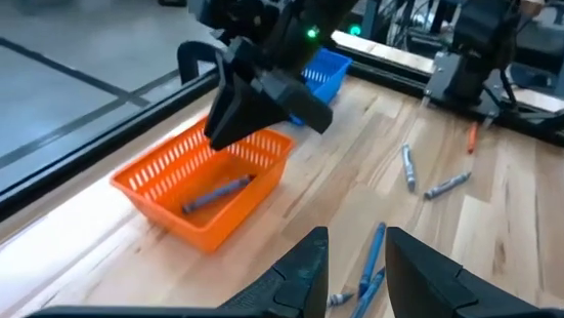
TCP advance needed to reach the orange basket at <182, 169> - 25.7 centimeters
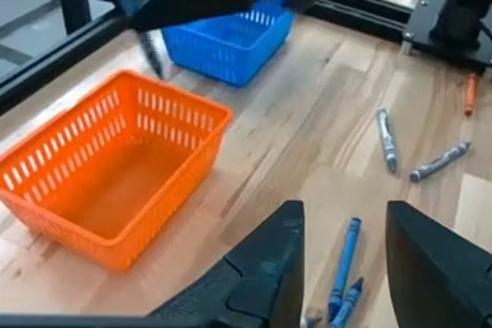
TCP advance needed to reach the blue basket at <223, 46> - 37.5 centimeters
